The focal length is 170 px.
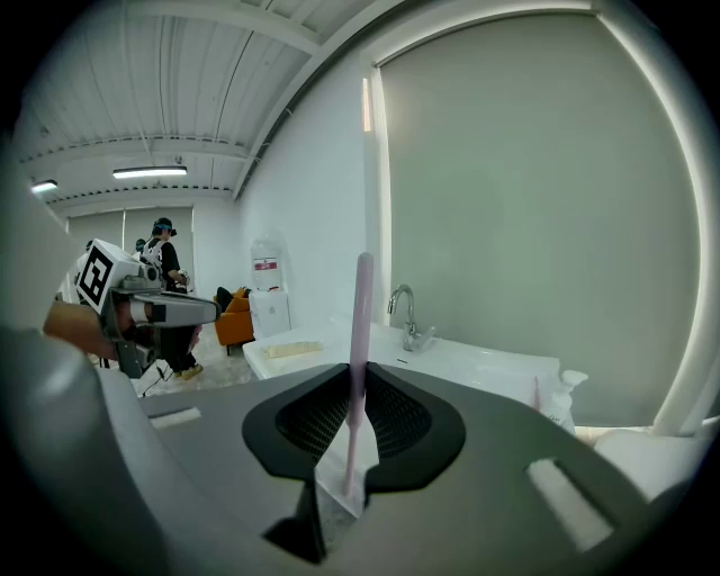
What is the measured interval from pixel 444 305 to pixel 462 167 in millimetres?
587

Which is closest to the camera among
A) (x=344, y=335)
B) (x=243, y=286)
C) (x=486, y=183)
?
(x=486, y=183)

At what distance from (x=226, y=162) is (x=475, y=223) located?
3497 mm

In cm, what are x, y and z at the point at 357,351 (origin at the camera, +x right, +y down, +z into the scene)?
(-0.3, 4.5, 10.9)

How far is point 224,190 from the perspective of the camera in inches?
113.10

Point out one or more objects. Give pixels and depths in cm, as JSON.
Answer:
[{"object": "thin pink stick", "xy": [362, 339], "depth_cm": 11.1}]

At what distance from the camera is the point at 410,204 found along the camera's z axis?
2.441 feet

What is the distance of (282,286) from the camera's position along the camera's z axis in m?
1.469

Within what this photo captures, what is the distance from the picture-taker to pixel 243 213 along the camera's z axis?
2.745 meters

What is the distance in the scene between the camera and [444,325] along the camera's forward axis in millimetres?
692

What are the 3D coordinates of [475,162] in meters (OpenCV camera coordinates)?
(0.448, -0.480, 0.516)

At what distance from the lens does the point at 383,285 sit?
868mm

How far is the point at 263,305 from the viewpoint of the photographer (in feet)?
4.339

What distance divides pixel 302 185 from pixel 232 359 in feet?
6.698

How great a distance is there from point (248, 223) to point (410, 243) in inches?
112.68

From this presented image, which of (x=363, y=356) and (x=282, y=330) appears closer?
(x=363, y=356)

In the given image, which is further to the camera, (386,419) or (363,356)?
(363,356)

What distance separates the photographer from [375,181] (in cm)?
76.4
